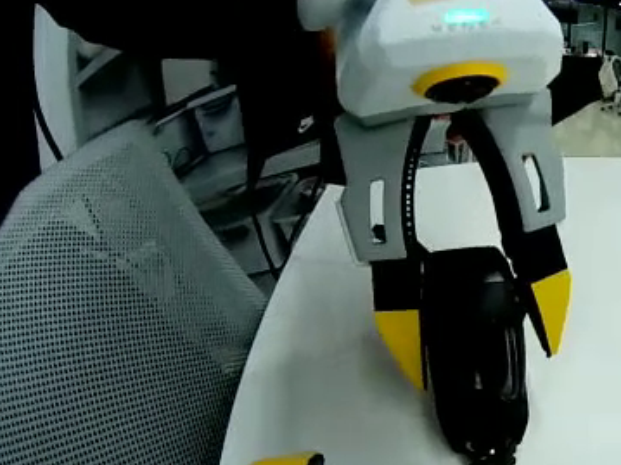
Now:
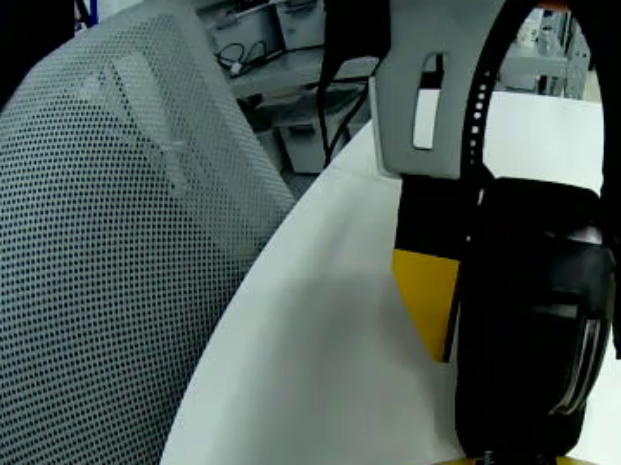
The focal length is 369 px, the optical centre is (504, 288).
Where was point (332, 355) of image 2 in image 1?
[334, 406]
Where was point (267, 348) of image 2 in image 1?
[278, 413]
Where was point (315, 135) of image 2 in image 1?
[250, 235]
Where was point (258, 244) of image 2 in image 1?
[243, 336]
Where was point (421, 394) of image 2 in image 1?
[411, 418]
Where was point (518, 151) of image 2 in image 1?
[441, 217]
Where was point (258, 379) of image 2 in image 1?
[277, 438]
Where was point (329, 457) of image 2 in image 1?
out of view
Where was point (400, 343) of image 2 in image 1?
[385, 385]
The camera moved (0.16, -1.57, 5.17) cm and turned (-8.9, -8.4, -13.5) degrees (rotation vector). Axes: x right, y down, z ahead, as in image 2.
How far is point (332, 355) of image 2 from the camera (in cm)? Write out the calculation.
In image 1: (334, 406)
Lens distortion: too large to triangulate
Estimated depth ≈ 16.1 cm
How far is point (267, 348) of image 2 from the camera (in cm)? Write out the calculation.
In image 1: (278, 413)
Lens distortion: too large to triangulate
Estimated depth ≈ 15.7 cm
